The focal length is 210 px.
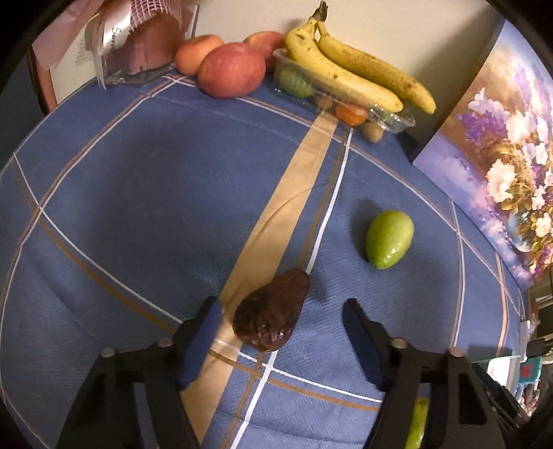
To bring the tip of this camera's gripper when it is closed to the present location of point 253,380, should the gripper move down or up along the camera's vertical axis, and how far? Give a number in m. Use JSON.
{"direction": "down", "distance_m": 0.046}

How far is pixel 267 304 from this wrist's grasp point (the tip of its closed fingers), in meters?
0.030

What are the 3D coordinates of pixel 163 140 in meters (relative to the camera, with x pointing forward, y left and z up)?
(0.150, 0.101, 0.090)

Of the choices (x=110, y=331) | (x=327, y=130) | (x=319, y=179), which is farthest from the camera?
(x=327, y=130)

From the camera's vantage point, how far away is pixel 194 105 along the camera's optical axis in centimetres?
17.5

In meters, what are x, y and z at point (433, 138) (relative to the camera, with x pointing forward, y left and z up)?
(0.202, -0.204, 0.138)

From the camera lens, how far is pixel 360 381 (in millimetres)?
119

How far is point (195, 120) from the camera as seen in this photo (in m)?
0.167

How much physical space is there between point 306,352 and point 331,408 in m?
0.048

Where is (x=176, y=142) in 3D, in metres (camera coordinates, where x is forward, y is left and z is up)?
(0.152, 0.089, 0.086)

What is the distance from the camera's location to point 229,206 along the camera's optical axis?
0.467 ft

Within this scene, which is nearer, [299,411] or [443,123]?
[299,411]

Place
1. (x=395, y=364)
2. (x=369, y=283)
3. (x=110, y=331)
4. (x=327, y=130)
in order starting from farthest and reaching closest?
(x=327, y=130) → (x=369, y=283) → (x=110, y=331) → (x=395, y=364)

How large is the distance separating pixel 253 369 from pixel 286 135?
195 millimetres

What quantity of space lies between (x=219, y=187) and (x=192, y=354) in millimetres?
113

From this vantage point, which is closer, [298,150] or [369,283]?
[369,283]

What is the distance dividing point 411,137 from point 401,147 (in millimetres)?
71

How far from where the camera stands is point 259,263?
5.24 inches

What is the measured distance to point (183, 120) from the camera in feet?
0.536

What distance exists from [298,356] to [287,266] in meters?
0.058

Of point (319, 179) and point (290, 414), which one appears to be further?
point (319, 179)

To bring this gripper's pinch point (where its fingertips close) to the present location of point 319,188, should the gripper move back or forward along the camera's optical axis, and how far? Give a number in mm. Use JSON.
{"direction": "forward", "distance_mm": 39}

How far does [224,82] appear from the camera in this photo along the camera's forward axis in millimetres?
164

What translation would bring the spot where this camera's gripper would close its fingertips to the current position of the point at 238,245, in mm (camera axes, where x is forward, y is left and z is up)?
(3, 26, 33)

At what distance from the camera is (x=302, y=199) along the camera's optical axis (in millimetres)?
160

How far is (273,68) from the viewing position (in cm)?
19.4

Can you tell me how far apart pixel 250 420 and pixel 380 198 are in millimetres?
211
